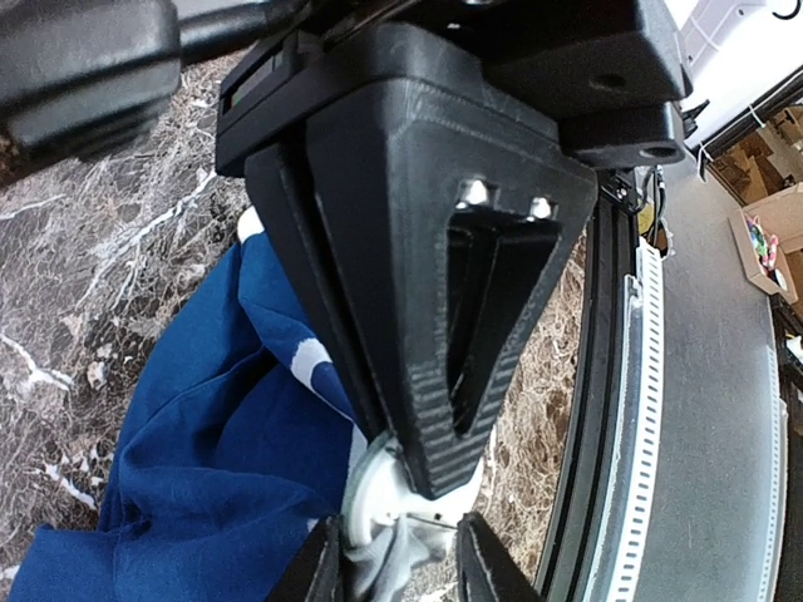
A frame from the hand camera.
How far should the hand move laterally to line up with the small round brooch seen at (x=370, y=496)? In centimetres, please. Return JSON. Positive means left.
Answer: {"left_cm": 0.6}
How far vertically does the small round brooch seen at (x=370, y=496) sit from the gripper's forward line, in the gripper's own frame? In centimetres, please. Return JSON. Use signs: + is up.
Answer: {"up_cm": 1.9}
